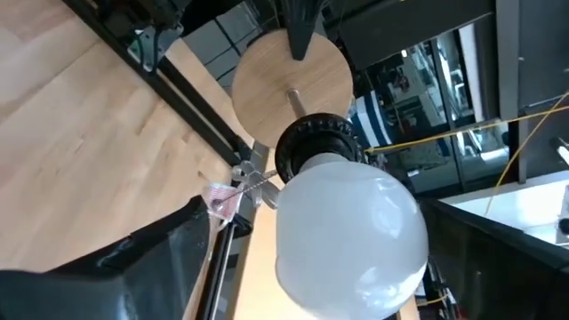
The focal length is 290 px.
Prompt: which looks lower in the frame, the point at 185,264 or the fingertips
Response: The point at 185,264 is lower in the frame.

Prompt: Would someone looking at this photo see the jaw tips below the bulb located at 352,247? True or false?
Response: False.

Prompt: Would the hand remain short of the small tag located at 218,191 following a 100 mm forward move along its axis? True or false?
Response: True

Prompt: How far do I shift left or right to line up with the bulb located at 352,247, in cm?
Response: Something like 1.2 cm to the right.

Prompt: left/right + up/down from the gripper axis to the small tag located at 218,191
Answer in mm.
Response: Shift 91 mm to the left and 90 mm down.

